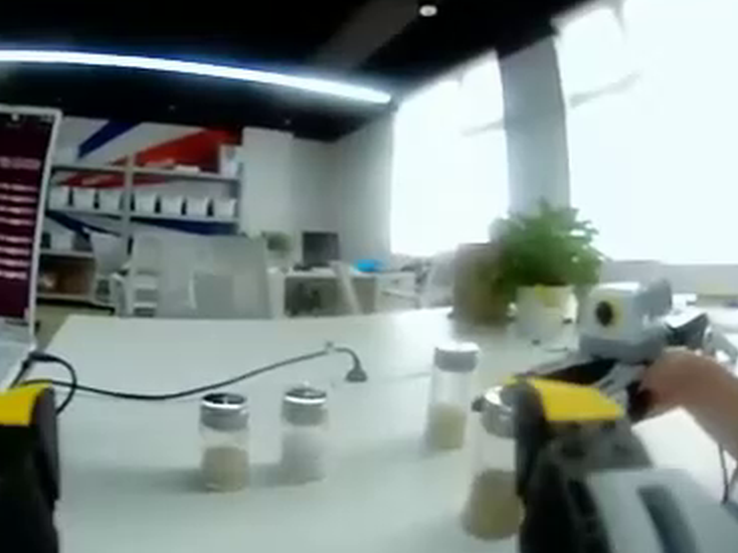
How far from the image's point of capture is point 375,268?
3744 mm

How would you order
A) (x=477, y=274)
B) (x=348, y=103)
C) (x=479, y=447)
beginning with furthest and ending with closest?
(x=348, y=103), (x=477, y=274), (x=479, y=447)

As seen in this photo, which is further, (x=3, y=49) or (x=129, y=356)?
(x=3, y=49)

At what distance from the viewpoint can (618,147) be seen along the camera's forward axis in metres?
2.315

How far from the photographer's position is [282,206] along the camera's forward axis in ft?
17.289

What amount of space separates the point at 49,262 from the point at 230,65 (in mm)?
3142

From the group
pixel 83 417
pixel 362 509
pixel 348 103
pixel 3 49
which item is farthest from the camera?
pixel 348 103

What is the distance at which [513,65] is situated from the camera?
116.76 inches

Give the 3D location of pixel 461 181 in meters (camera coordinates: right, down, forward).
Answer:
(0.861, -0.829, 3.705)

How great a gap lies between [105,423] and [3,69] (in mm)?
4977

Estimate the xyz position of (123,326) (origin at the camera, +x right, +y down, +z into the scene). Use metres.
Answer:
(-0.601, 0.147, 0.918)

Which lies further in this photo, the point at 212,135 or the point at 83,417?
the point at 212,135

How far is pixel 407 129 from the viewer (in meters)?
4.367

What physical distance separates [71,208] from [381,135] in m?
3.817

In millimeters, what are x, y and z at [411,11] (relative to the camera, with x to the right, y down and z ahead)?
(402, -1960, 2708)

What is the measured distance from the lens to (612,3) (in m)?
2.089

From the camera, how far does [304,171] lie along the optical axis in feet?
17.901

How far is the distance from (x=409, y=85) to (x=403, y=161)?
32.79 inches

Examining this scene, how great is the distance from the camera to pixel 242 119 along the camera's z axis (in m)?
5.014

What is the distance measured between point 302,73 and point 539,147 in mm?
2431

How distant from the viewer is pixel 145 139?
14.629 feet

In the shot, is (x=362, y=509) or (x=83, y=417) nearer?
(x=362, y=509)

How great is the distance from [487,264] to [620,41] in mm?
2223
